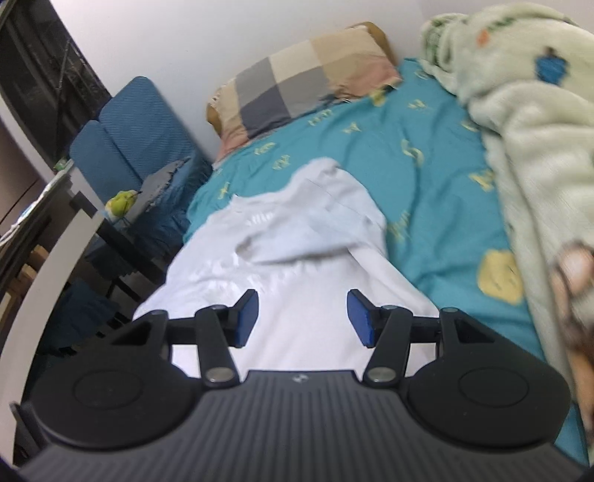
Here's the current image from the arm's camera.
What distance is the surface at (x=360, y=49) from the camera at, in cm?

Its depth is about 85 centimetres.

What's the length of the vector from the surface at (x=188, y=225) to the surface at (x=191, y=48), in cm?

Roughly 85 centimetres.

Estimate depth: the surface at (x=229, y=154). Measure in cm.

I'd say 95 centimetres.

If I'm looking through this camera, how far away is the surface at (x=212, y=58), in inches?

That's 42 inches.

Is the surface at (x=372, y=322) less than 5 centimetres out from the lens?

No

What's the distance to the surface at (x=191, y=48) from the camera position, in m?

Estimated at 1.01 metres.

